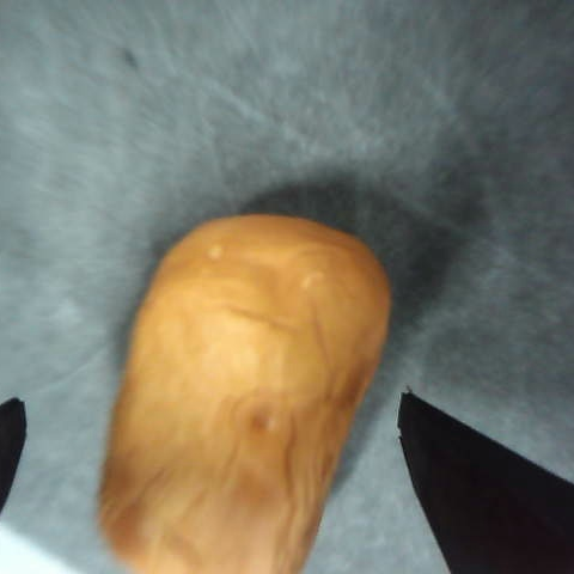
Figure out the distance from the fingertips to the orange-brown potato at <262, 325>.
4.1 centimeters
